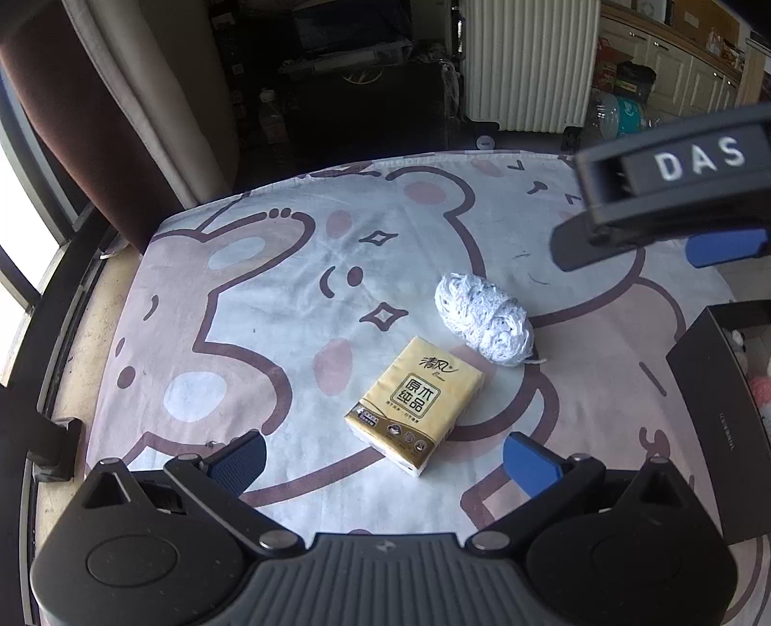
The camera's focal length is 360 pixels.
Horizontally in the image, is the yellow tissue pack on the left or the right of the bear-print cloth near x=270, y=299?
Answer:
right
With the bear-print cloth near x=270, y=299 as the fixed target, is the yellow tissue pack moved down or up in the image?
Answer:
up
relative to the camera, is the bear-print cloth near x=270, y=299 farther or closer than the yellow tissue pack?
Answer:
farther
